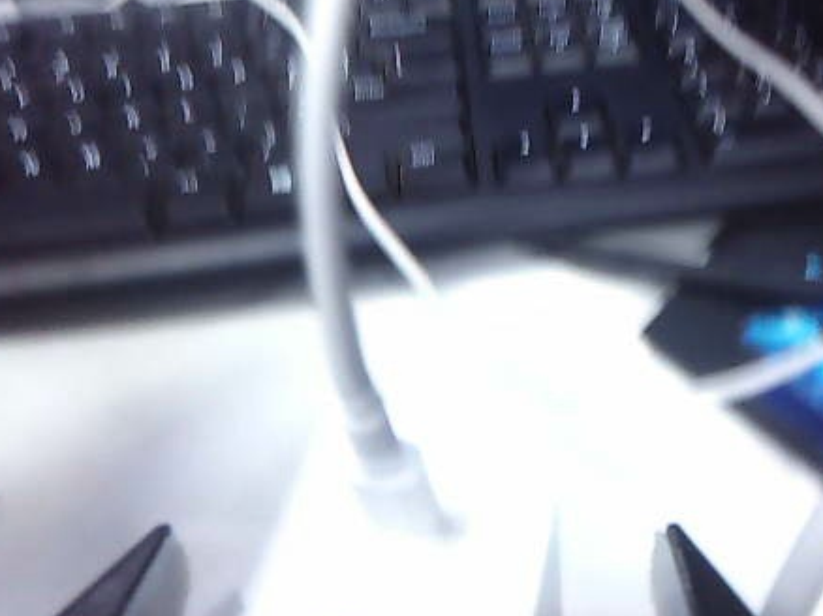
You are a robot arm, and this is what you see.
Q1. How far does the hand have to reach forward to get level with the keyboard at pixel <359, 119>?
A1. 19.1 cm

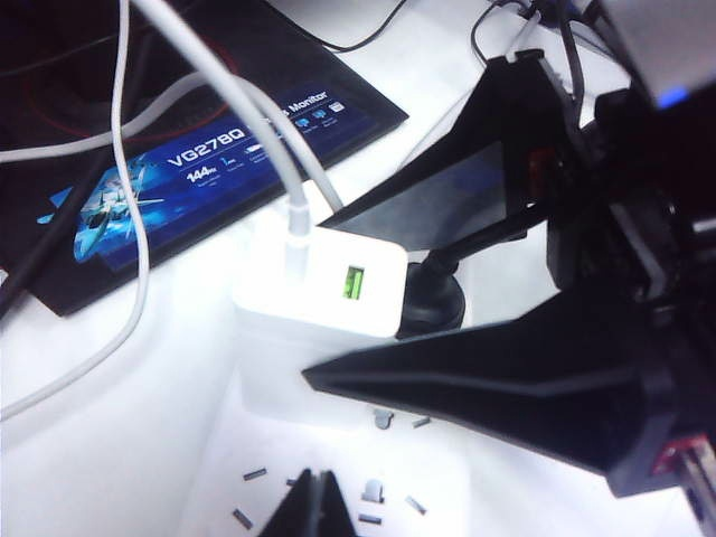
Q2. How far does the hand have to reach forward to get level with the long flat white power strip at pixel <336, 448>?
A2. 7.5 cm

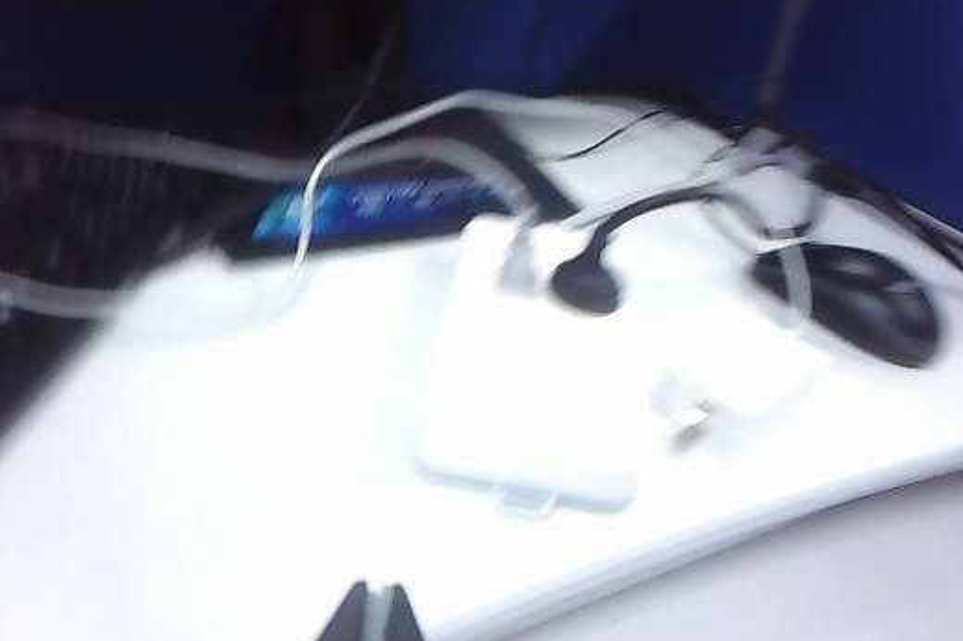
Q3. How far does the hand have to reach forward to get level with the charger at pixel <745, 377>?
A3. 23.8 cm

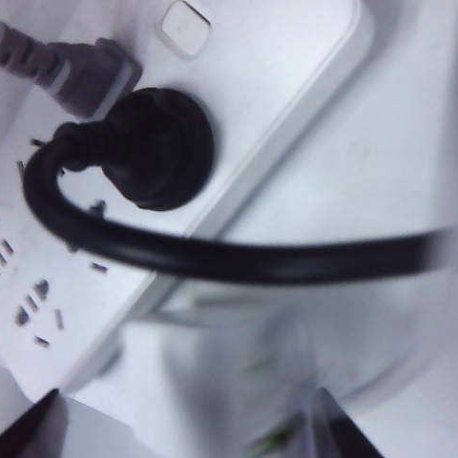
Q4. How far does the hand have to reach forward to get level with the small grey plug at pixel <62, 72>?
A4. 7.4 cm

